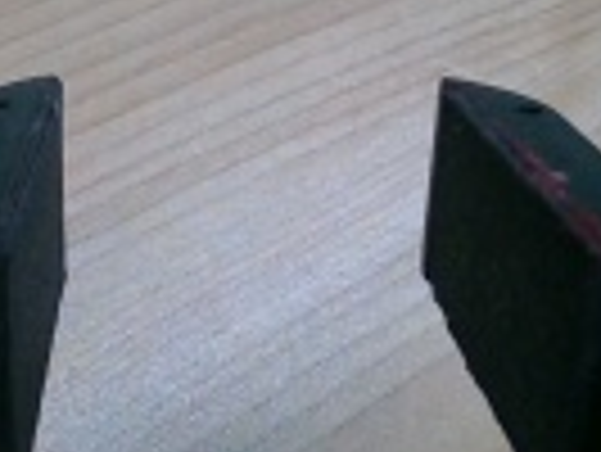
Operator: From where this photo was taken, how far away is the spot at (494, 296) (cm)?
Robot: 9.2
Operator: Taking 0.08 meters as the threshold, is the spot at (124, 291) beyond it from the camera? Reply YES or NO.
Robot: YES.
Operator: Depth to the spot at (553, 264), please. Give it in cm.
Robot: 8.1
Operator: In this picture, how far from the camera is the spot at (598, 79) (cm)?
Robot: 19.3
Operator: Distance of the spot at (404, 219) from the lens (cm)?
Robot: 16.4
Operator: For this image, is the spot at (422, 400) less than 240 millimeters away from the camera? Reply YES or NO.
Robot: YES.
